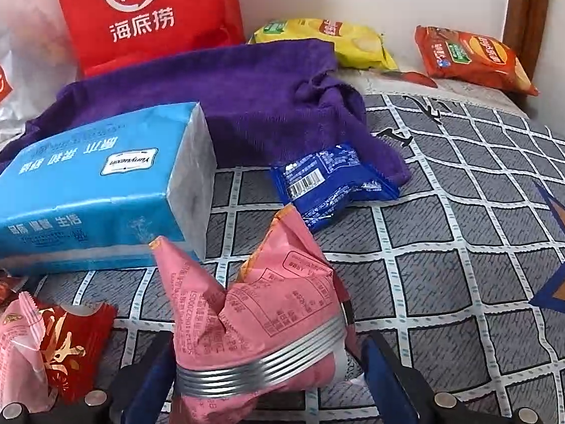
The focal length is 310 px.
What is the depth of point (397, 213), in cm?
16.9
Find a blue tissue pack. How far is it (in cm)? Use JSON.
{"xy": [84, 198], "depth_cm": 12.0}
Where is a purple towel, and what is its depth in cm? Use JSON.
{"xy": [271, 100], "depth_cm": 25.7}
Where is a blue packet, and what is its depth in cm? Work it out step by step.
Pixel: (321, 182)
Edges: (283, 203), (373, 167)
Span in pixels = sqrt((373 - 283)^2 + (203 - 167)^2) = 97 px
Actual span ≈ 5.6 cm
Depth = focal length * actual span / span in pixels = 310 * 5.6 / 97 = 17.9 cm
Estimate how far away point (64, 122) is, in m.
0.297
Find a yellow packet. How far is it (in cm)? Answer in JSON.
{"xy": [358, 46], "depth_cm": 30.6}
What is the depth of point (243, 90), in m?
0.281
